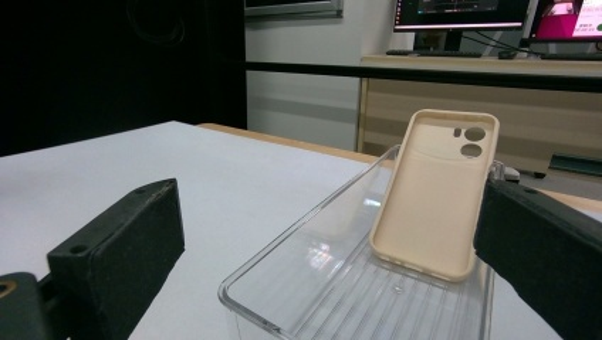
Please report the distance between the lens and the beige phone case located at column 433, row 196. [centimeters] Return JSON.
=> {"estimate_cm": 27.1}
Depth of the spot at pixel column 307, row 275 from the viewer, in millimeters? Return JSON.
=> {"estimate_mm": 212}
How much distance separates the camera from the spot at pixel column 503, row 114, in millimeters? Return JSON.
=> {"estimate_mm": 1239}
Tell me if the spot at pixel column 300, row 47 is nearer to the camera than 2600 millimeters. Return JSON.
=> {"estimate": true}
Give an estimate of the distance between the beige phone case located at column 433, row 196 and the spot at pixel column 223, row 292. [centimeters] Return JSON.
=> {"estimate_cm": 20.7}
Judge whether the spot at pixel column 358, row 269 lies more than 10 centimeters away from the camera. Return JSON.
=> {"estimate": true}
